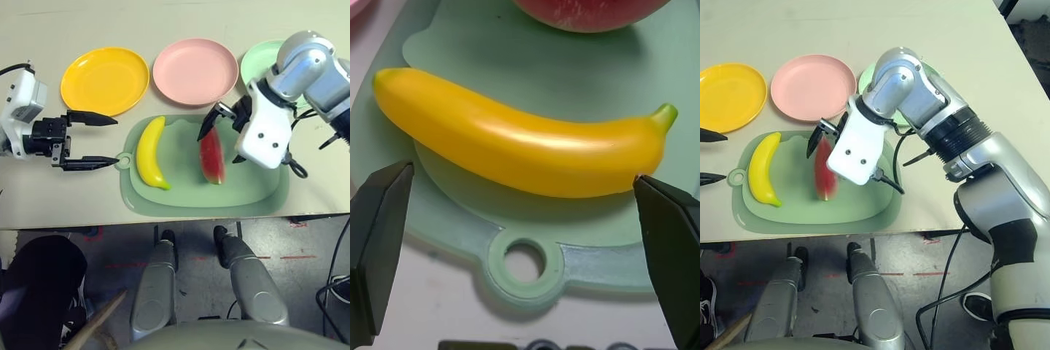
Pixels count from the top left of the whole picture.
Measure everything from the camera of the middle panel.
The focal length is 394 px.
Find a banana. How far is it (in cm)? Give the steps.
Location: (520, 145)
Edge pixels: (390, 120), (663, 158)
Span in pixels = √((663 − 390)² + (158 − 120)²) = 276 px
Real span ≈ 14.0 cm
Distance = focal length × real span ÷ span in pixels = 394 × 14.0 ÷ 276 = 20.0 cm
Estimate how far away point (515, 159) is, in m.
0.183
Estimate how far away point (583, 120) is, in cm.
23.2
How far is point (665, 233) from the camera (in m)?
0.104
